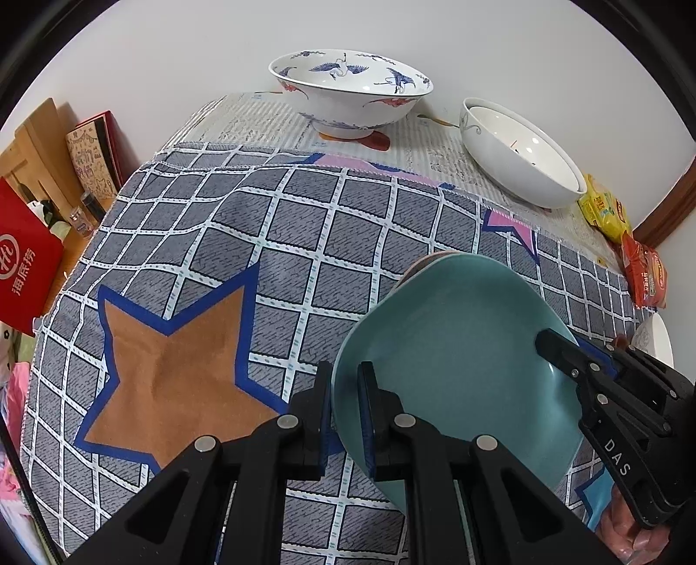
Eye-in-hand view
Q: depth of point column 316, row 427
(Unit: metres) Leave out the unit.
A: 0.078
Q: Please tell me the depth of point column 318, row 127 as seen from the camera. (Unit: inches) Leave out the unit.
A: 10.1
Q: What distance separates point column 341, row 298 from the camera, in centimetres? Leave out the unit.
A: 17.8
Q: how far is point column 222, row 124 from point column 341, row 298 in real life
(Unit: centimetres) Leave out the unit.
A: 28.1
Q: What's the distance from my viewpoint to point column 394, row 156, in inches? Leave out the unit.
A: 10.2
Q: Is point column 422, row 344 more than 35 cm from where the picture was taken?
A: No
